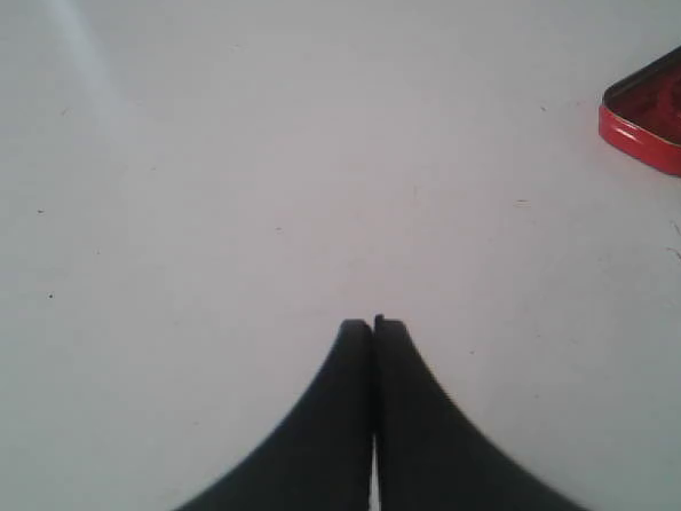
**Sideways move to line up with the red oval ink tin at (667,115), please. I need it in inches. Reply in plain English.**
The side offset from the fingertips to the red oval ink tin works out to 7.5 in to the right.

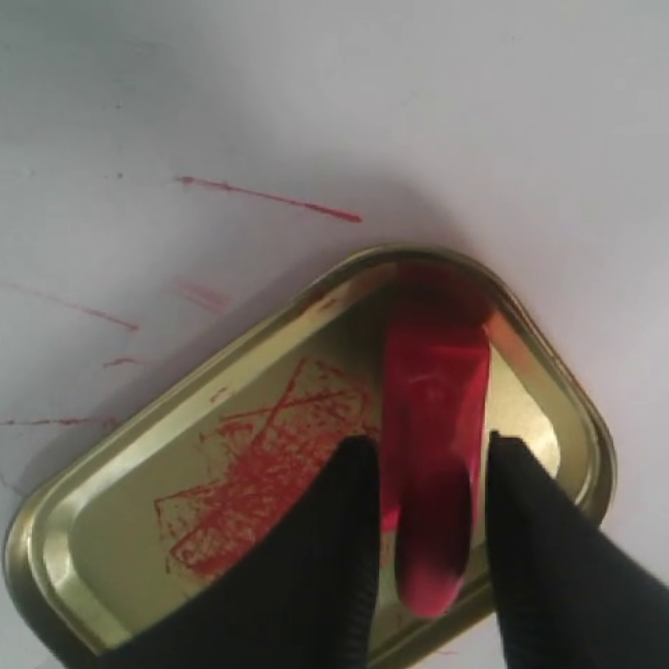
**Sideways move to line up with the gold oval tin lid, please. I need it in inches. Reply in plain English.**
The side offset from the fingertips to the gold oval tin lid works out to 2.7 in to the left.

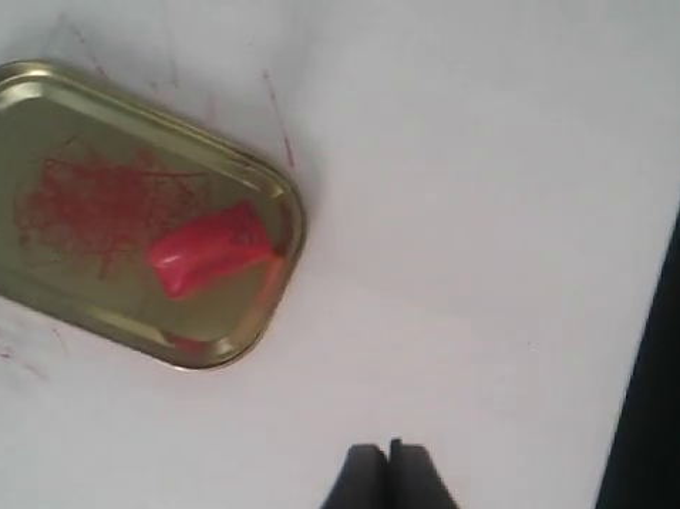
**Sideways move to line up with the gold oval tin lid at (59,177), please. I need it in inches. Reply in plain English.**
The side offset from the fingertips to the gold oval tin lid works out to 4.8 in to the left.

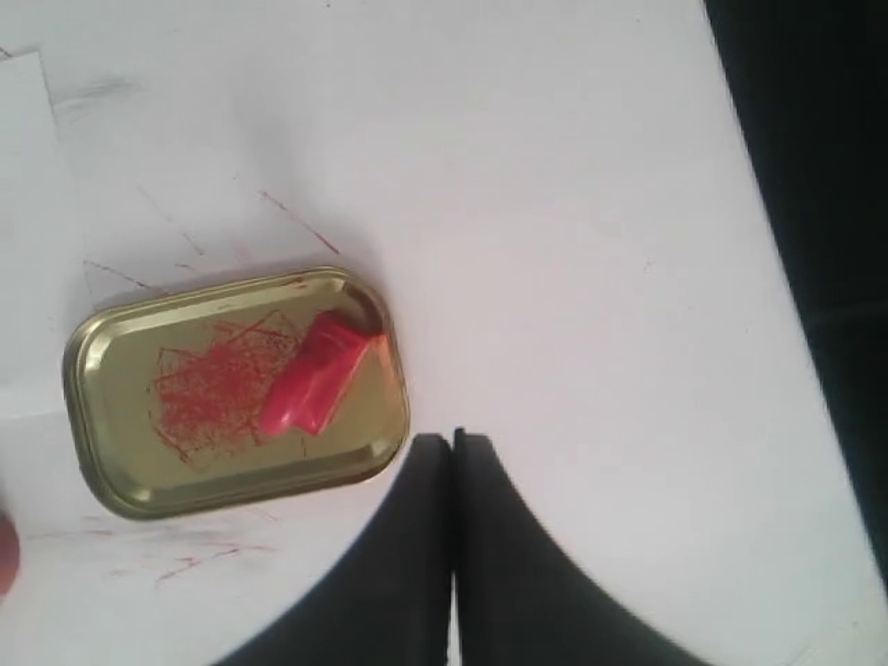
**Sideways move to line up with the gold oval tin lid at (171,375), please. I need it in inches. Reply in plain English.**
The side offset from the fingertips to the gold oval tin lid works out to 4.4 in to the left.

